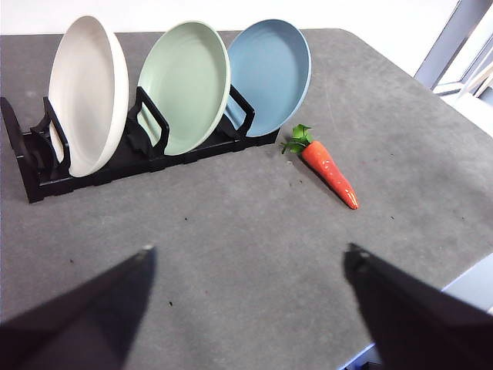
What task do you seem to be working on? It looks like a tidying task of putting dishes into or taking them out of a rack, though no dish is being held right now.
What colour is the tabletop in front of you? The tabletop is grey.
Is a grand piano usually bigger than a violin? Yes, a grand piano is much bigger than a violin.
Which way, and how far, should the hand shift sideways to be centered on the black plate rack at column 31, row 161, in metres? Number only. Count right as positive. -0.262
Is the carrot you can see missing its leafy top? No, the carrot has a green leafy top.
